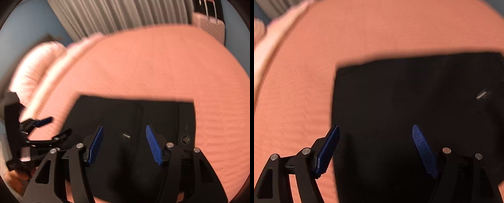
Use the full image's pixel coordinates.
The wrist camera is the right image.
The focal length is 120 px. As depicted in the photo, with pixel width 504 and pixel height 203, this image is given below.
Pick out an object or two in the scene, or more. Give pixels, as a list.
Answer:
- salmon-pink textured bedspread [376,28]

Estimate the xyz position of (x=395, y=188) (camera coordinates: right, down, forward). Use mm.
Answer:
(21, 110, 130)

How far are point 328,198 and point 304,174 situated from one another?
15.6cm

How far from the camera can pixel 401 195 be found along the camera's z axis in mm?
124

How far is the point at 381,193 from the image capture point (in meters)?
0.130

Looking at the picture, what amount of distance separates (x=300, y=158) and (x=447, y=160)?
93 mm

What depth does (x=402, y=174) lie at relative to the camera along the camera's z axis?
13.8 cm

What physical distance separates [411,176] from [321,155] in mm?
116

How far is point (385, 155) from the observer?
0.512 feet

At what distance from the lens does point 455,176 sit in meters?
0.049

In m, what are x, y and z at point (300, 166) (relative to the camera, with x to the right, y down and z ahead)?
(-0.047, 0.040, 0.057)

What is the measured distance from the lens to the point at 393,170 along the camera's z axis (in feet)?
0.468

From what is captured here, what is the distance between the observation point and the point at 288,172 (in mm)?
59

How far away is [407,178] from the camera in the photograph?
0.442 ft
